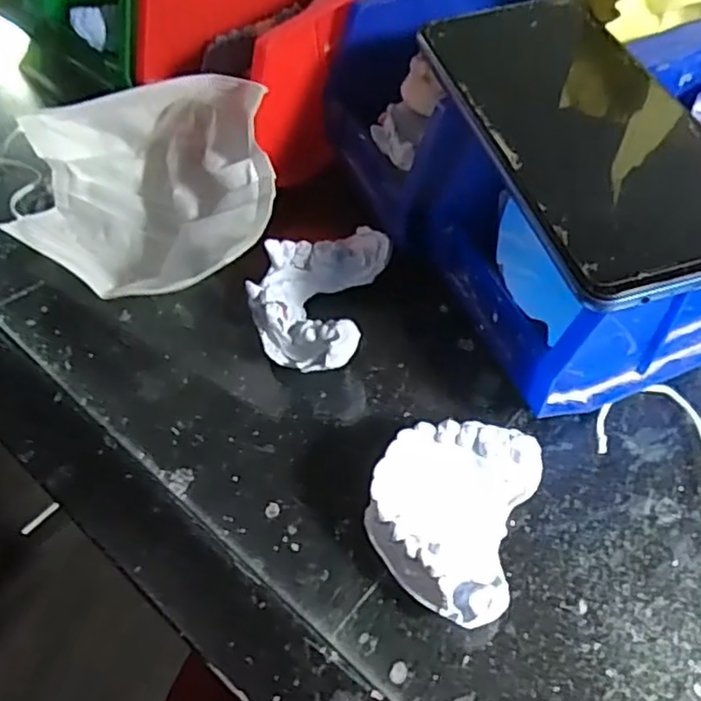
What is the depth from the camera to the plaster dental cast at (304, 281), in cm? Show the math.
Opposite edges: (245, 282), (371, 282)
Real span across the view ≈ 5.9 cm
Span in pixels = 371 − 245 = 126 px
Focal length ≈ 660 px
Depth = focal length × real span / span in pixels = 660 × 5.9 / 126 = 30.9 cm
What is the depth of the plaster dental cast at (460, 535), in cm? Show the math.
Opposite edges: (491, 424), (442, 616)
Real span across the view ≈ 7.2 cm
Span in pixels = √((491 − 442)² + (616 − 424)²) = 198 px
Depth = focal length × real span / span in pixels = 660 × 7.2 / 198 = 24.0 cm
